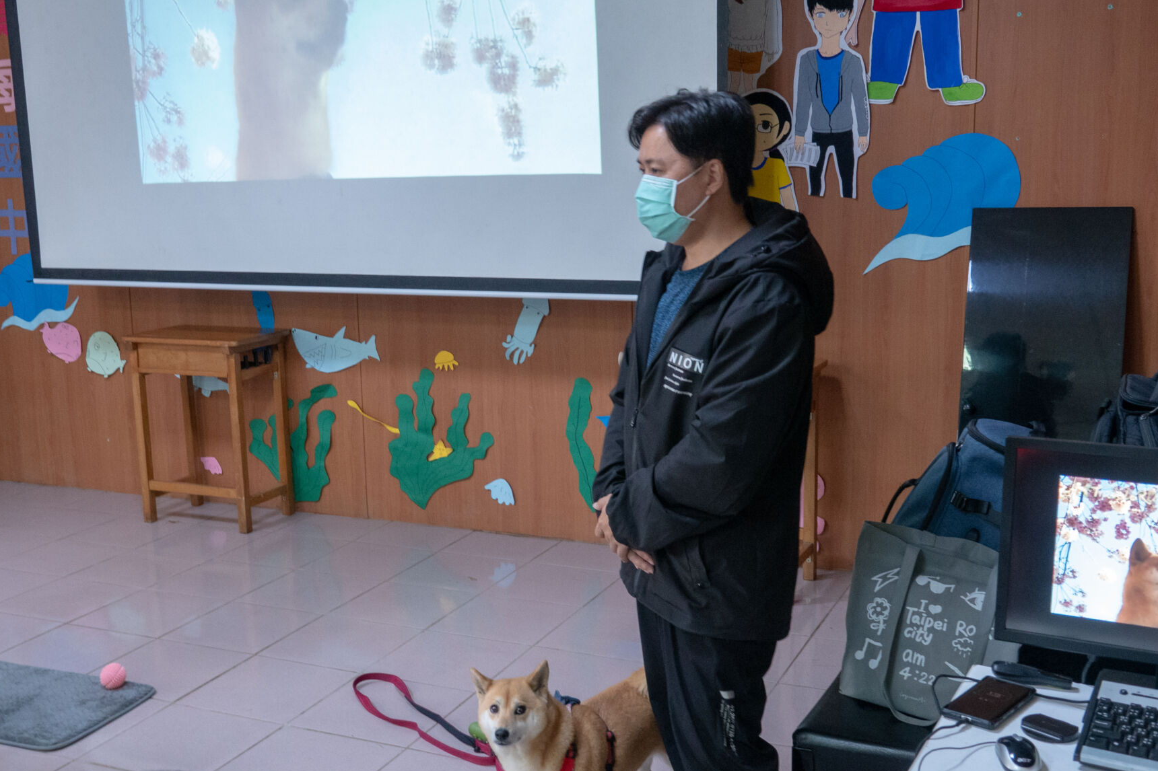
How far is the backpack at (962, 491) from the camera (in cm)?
228.1
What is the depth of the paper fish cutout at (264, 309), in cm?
478.9
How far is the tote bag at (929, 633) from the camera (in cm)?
205.7
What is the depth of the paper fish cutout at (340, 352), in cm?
469.5
